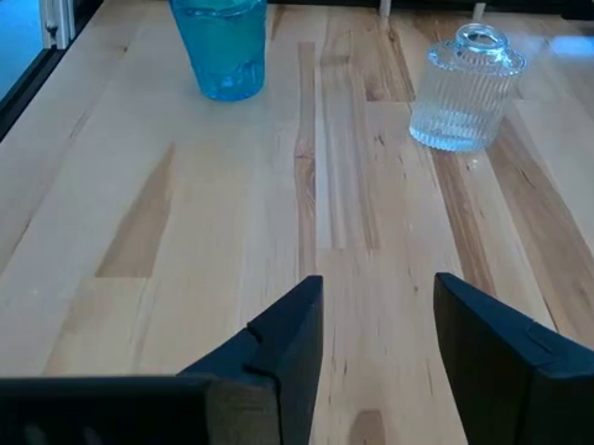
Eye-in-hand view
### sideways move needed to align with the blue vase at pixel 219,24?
Estimate: 9.7 cm left.

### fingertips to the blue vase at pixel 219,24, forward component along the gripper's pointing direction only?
It's 21.6 cm.

